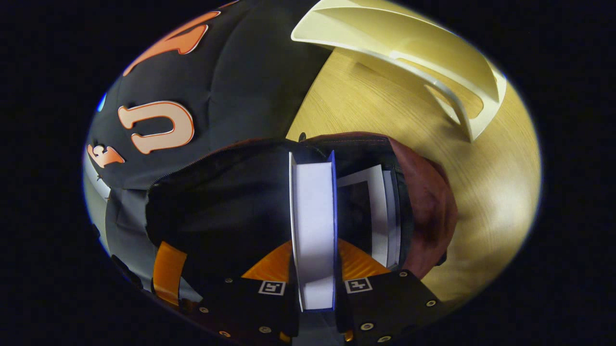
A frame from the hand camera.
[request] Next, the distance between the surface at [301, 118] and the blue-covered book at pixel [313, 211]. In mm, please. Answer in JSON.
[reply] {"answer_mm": 496}
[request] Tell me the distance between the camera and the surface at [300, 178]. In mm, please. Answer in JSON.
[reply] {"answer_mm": 119}
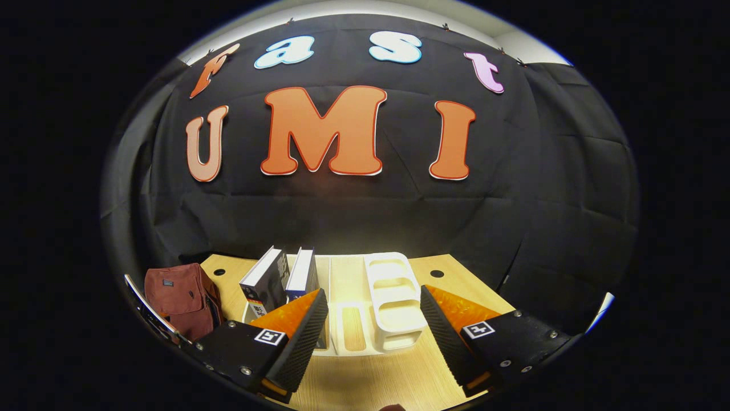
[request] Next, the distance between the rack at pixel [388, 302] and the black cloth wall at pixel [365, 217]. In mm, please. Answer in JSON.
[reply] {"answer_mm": 339}
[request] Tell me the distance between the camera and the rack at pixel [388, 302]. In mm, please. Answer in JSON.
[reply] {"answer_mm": 291}
